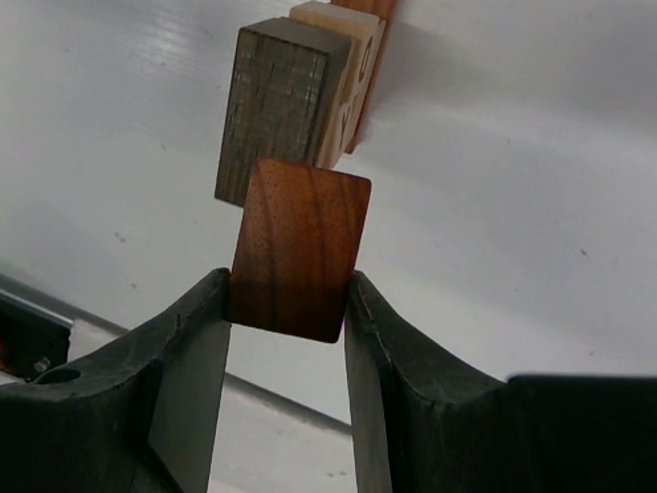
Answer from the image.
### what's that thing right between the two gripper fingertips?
it's a reddish-brown wooden block with darker grain stripes.

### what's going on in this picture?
a dark gripper is holding a reddish-brown wooden block over a pale surface, with a few more wooden blocks just beyond it.

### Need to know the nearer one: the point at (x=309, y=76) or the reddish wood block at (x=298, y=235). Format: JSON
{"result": "reddish wood block"}

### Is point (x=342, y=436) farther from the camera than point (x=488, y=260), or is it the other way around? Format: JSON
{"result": "point (x=342, y=436)"}

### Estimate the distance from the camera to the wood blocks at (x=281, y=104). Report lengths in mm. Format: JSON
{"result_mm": 158}

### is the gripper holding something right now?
yes, it is

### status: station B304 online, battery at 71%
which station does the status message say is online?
B304

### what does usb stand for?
universal serial bus

